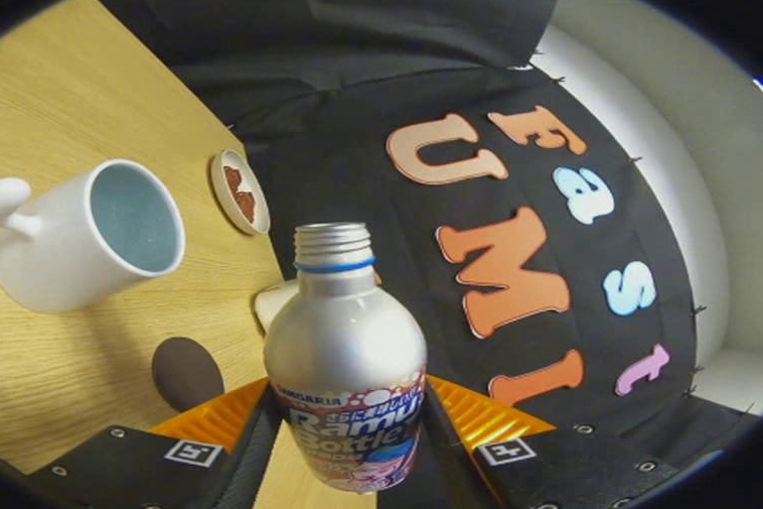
gripper opening for the bottle located at (345, 354) = 5.9cm
the cup located at (87, 233)-the dark oval disc located at (186, 372) closer to camera = the cup
straight-line distance the dark oval disc located at (186, 372) to the bottle located at (345, 354) = 21.7cm
